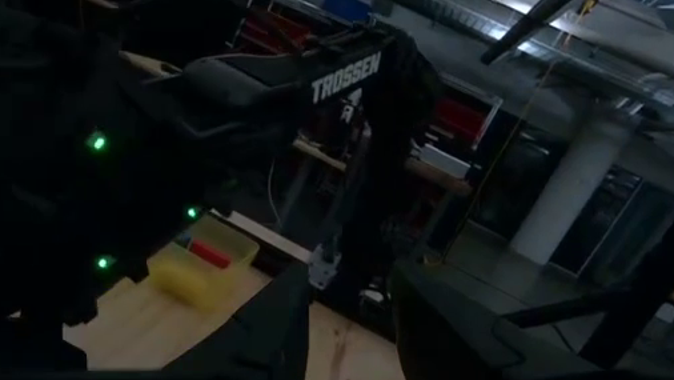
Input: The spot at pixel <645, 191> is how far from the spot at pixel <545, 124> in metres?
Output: 1.28 meters
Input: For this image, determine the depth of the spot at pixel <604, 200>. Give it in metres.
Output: 4.78 meters
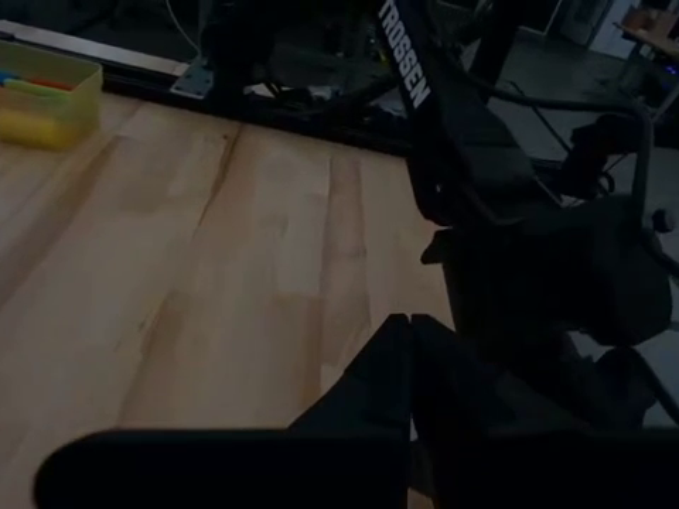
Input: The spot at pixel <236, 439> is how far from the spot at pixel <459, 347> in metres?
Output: 0.06 meters
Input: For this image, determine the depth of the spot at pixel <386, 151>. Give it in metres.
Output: 0.74 meters
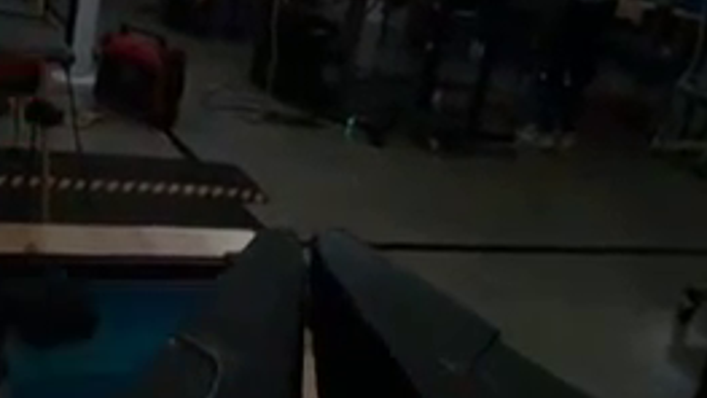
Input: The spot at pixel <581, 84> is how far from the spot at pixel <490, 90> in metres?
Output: 0.59 meters
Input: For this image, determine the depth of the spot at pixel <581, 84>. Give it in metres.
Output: 5.35 meters
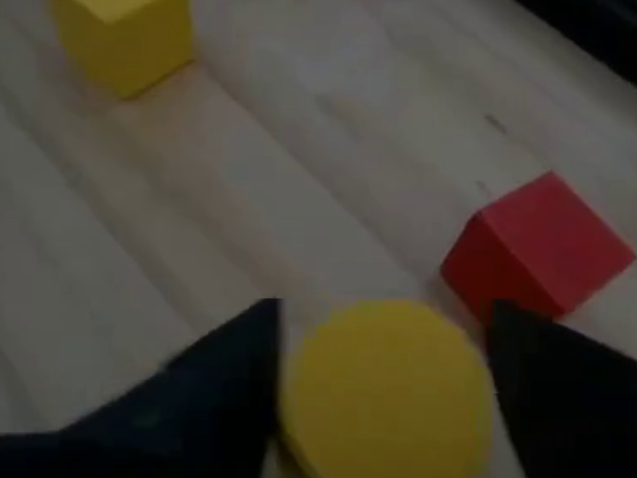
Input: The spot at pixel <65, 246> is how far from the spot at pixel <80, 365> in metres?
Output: 0.03 meters
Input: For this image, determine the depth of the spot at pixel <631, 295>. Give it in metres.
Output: 0.16 meters
